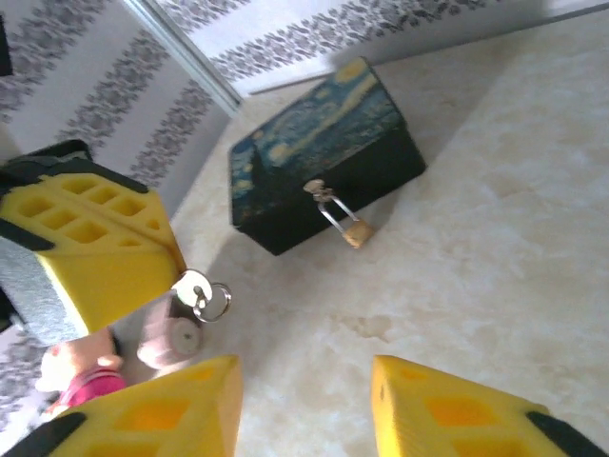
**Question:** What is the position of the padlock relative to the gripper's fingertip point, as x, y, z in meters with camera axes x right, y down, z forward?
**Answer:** 0.059, -0.036, 0.348

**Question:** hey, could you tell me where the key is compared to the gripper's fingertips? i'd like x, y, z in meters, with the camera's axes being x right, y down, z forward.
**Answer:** -0.042, -0.015, 0.045

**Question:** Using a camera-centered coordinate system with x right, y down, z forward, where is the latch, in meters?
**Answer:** 0.015, -0.049, 0.441

